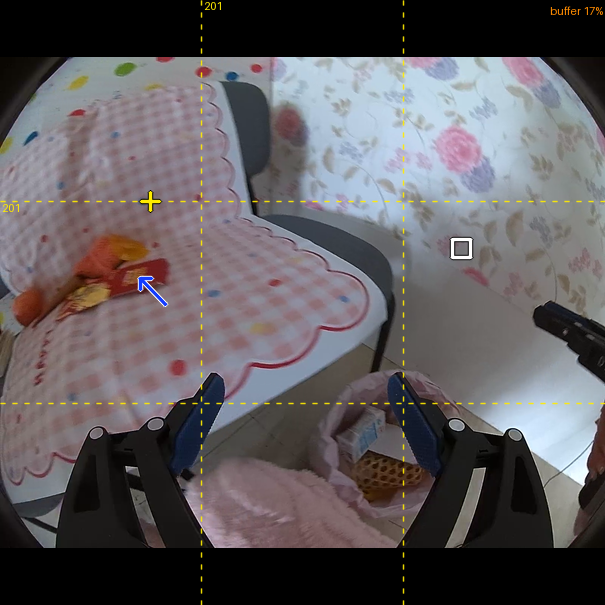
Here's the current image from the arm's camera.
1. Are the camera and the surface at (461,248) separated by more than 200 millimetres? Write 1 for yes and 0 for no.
1
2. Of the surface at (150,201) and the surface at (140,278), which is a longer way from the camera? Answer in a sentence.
Checking the surface at (150,201) against the surface at (140,278), the farther from the camera turns out to be the surface at (150,201).
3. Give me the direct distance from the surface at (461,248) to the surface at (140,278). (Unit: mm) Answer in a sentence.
The surface at (461,248) and the surface at (140,278) are 614 millimetres apart.
